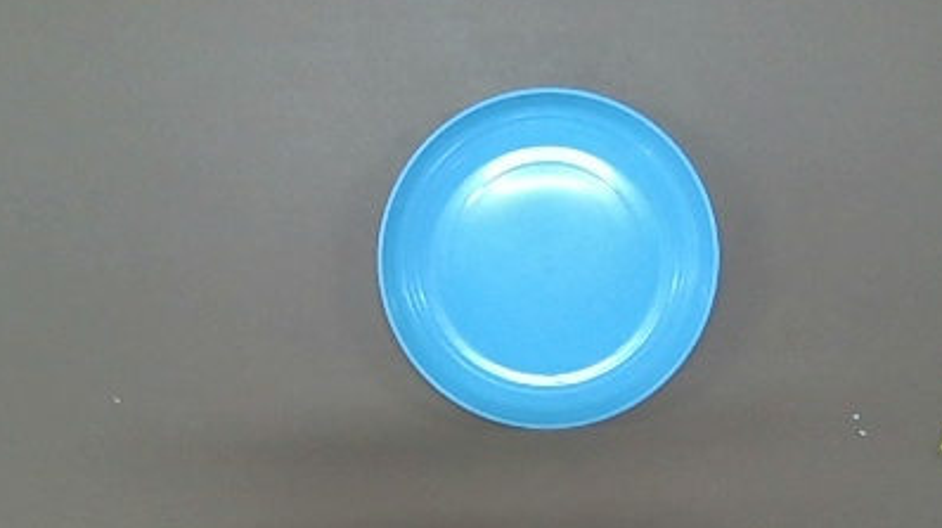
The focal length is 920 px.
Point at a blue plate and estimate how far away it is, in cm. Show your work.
Position in the image: (547, 261)
Edges: (377, 259), (720, 259)
Size in the image = 720 - 377 = 343 px
True size ≈ 19.9 cm
Depth = focal length * true size / size in the image = 920 * 19.9 / 343 = 53.4 cm
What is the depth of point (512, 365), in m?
0.558
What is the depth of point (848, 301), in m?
0.563
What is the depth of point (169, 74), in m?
0.541
